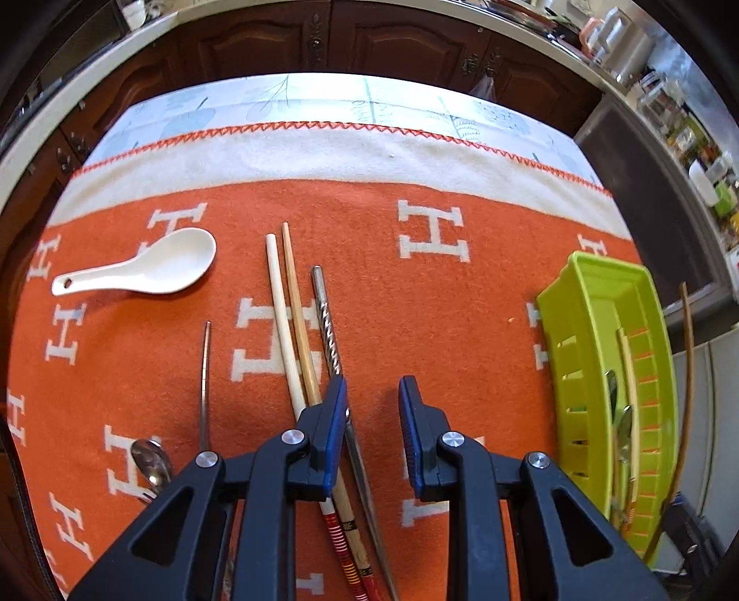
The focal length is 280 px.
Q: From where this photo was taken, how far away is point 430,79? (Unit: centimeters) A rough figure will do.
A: About 51 centimeters from the camera.
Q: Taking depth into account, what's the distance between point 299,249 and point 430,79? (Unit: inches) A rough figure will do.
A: Roughly 27 inches in a straight line.
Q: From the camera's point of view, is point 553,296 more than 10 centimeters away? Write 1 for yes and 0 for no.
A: 1
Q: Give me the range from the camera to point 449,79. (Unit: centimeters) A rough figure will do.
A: The camera is 51 centimeters from point 449,79.
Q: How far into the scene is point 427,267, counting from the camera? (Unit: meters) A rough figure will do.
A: Estimated at 0.16 meters.
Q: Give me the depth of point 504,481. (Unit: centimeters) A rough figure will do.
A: The camera is 6 centimeters from point 504,481.
